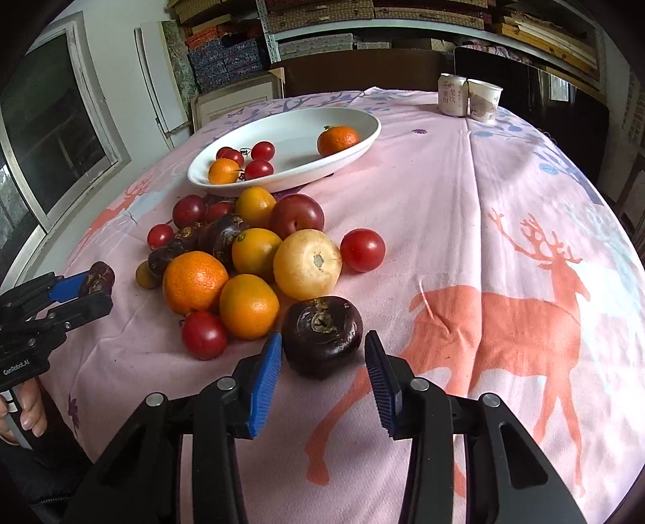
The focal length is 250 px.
1. Which direction should a lid resting on the paper cup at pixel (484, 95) be shifted in the image to cover the red tomato at pixel (361, 246) instead, right or left?
left
2. If someone at the camera is told to take the rightmost of the two, which do they pick, the red tomato at pixel (361, 246) or the paper cup?
the paper cup
3. Stretching a string straight from the camera to each, which of the paper cup or the red tomato at pixel (361, 246) needs more string?
the paper cup
4. Would turning the camera left swing it away from or toward the pink cloth at pixel (482, 310)?
away from
